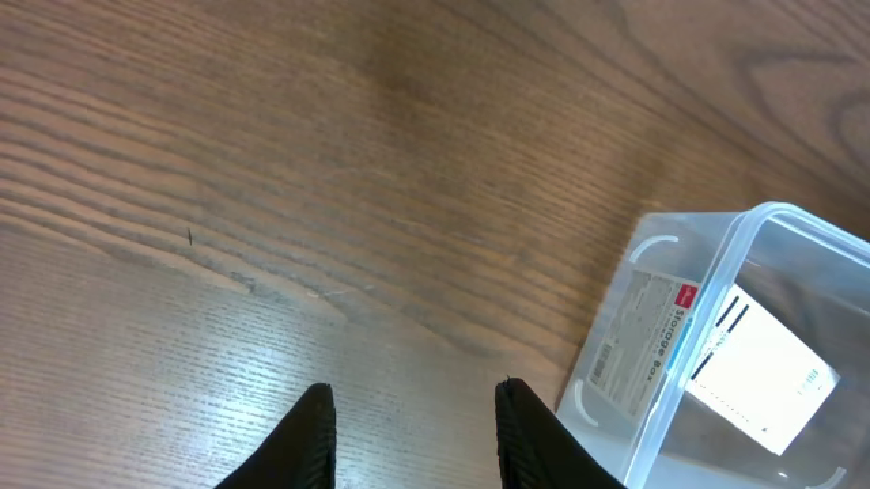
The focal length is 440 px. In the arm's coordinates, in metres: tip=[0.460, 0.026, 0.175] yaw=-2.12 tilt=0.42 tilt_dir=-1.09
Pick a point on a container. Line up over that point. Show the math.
Container: pixel (768, 249)
Where the gripper would land: (369, 271)
Error right in the picture ~ 0.297 m
Error up in the picture ~ 0.011 m
Picture right, in the arm's axes = (cos(yaw), sin(yaw)) = (cos(-2.12), sin(-2.12)) = (-0.522, -0.853)
Picture up, in the arm's axes = (-sin(yaw), cos(yaw)) = (0.853, -0.522)
Move = error right * picture right + error up * picture up = 0.297 * (-0.522, -0.853) + 0.011 * (0.853, -0.522) = (-0.146, -0.259) m
Target = tip + move = (0.460, 0.026) + (-0.146, -0.259) = (0.314, -0.233) m
Distance to move = sqrt((-0.146)**2 + (-0.259)**2) = 0.297 m
Lined up to begin with (within 0.02 m)? 0.297 >= 0.02, so no
